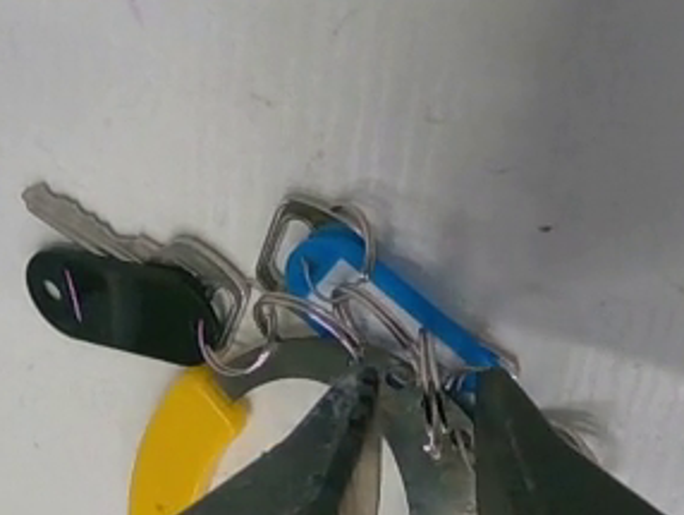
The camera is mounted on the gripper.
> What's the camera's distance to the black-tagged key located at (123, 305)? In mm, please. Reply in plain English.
The black-tagged key located at (123, 305) is at a depth of 195 mm.
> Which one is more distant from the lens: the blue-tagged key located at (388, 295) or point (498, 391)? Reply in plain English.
In this photo, of the blue-tagged key located at (388, 295) and point (498, 391), the more distant one is the blue-tagged key located at (388, 295).
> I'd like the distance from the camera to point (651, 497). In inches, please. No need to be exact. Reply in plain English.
The z-distance from the camera to point (651, 497) is 6 in.
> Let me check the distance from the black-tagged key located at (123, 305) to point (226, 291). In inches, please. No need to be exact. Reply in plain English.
The real-world distance between the black-tagged key located at (123, 305) and point (226, 291) is approximately 1 in.
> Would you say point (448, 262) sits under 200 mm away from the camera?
Yes.
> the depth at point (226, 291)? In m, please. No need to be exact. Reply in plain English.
From where the picture was taken, point (226, 291) is about 0.19 m away.
